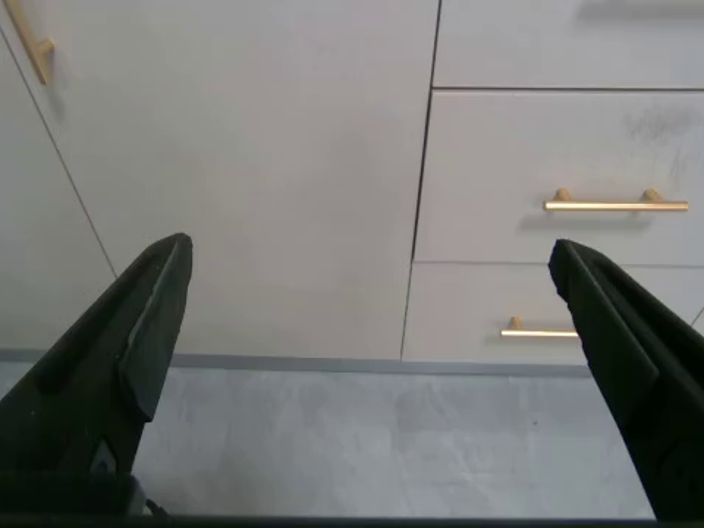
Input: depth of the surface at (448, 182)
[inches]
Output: About 22.7 in
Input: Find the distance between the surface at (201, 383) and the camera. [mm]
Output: About 799 mm
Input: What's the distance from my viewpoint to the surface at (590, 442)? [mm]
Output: About 742 mm
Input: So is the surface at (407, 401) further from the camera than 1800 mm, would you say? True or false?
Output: False
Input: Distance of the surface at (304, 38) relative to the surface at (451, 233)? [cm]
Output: About 30.9 cm
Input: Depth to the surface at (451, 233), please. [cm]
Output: About 63.9 cm
